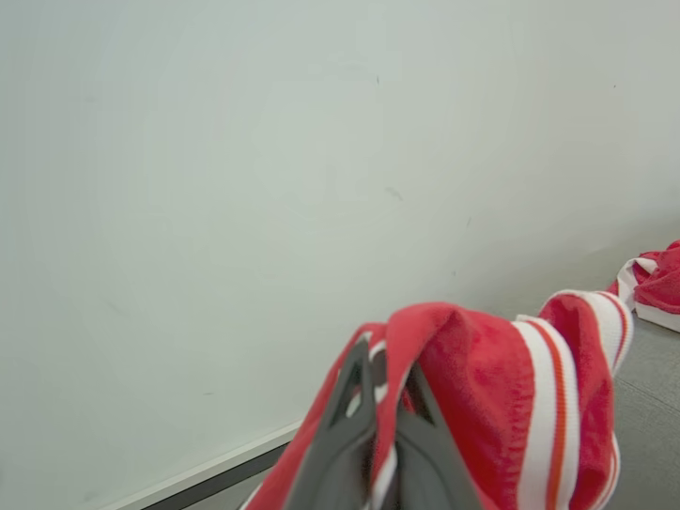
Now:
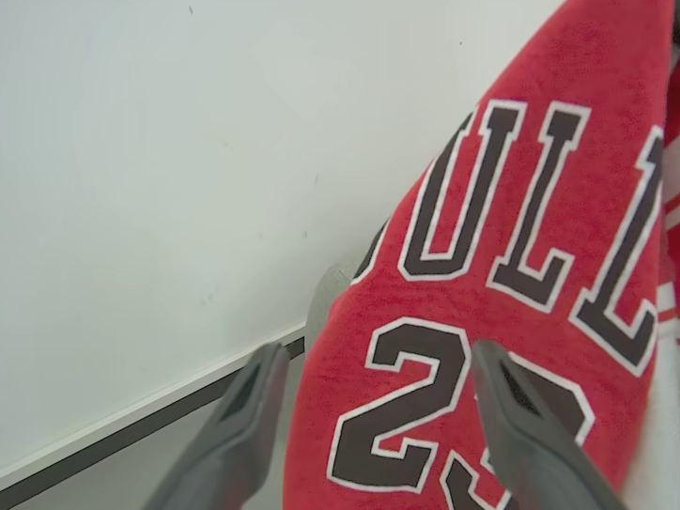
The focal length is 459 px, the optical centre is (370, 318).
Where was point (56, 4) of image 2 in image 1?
[287, 80]
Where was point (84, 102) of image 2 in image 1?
[298, 160]
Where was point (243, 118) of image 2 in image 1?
[423, 167]
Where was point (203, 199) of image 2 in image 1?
[382, 240]
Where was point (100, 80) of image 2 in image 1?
[312, 140]
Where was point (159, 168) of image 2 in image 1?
[349, 213]
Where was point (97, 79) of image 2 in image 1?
[310, 140]
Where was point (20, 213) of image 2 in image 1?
[242, 252]
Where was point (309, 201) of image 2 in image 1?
[473, 241]
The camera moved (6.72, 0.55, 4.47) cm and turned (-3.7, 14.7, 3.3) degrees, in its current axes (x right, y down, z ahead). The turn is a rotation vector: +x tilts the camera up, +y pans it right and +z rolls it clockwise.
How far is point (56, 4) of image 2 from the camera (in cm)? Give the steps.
Same point in image 1: (287, 80)
Lens distortion: too large to triangulate
Depth by eye ≈ 45.6 cm
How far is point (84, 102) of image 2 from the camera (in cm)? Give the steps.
Same point in image 1: (298, 160)
Lens distortion: too large to triangulate
Depth by eye ≈ 51.0 cm
